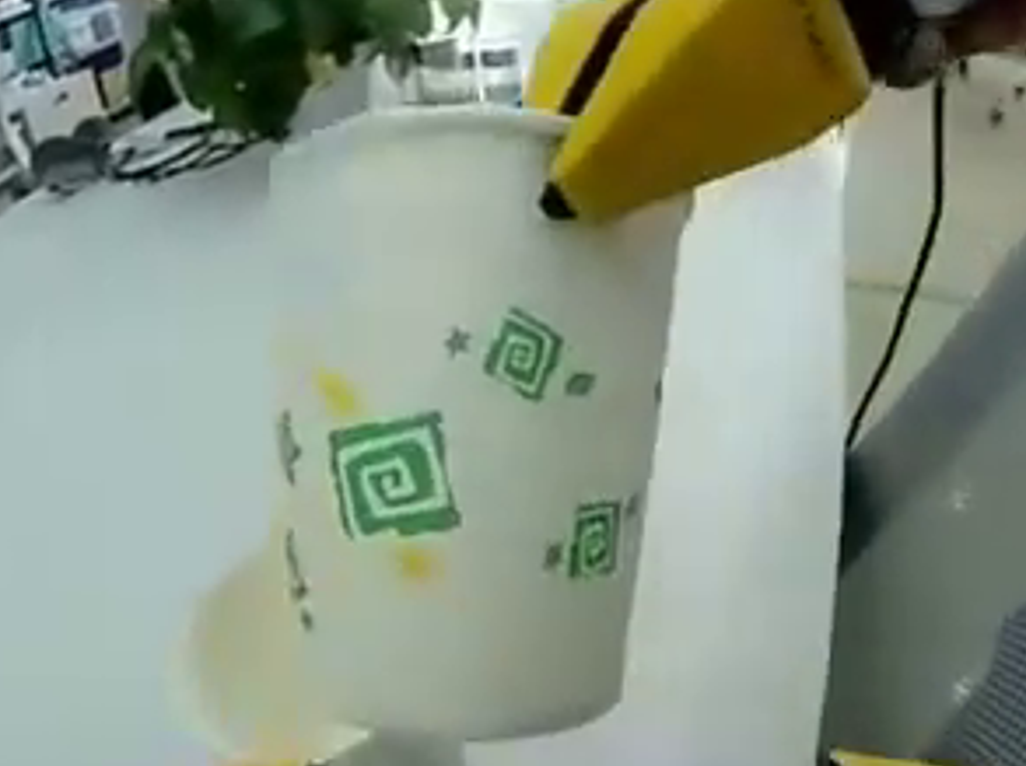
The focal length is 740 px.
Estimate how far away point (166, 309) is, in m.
0.557
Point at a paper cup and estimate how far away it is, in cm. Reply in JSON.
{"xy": [467, 344], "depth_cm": 9.3}
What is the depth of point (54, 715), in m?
0.270
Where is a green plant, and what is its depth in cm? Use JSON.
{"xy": [274, 12], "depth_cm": 61.5}
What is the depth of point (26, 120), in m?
2.249
